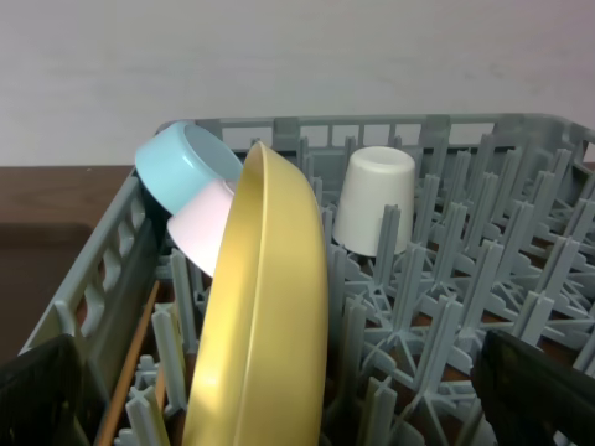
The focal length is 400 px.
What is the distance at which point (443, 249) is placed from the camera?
1.136ft

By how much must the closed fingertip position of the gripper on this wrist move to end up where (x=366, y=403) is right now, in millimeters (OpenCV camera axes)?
(37, 47, 88)

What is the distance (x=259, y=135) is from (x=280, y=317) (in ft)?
1.457

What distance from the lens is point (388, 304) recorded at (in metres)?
0.336

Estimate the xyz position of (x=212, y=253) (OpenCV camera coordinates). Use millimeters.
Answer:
(-55, 20, 257)

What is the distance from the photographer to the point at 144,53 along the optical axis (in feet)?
1.724

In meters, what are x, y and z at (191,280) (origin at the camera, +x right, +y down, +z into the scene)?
(-0.074, 0.040, 0.278)

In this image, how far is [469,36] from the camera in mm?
550

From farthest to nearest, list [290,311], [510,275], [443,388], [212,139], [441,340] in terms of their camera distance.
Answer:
[212,139]
[510,275]
[443,388]
[441,340]
[290,311]

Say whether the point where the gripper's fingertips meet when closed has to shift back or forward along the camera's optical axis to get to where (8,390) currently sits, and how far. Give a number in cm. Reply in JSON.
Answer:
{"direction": "back", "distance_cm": 2.6}

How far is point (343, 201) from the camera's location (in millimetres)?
376

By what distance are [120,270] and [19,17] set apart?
16.88 inches

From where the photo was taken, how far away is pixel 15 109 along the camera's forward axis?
0.546m

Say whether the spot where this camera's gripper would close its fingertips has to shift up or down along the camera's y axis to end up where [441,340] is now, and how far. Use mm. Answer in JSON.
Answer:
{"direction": "down", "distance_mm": 35}

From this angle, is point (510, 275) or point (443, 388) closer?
point (443, 388)

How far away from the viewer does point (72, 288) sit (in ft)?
0.716

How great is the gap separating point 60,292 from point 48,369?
155 mm

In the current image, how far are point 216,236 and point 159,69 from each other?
374 millimetres

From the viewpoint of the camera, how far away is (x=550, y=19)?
0.548 metres

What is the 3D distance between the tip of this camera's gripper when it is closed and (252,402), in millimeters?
17

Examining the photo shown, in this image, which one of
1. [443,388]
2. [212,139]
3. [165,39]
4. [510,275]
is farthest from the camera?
[165,39]

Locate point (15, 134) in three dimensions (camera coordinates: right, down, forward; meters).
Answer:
(-0.417, -0.131, 0.564)

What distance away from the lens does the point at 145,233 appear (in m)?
0.350

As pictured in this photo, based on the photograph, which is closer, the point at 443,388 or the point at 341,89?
the point at 443,388

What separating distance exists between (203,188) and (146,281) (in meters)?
0.098

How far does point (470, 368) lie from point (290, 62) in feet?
1.420

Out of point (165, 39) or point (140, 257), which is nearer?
point (140, 257)
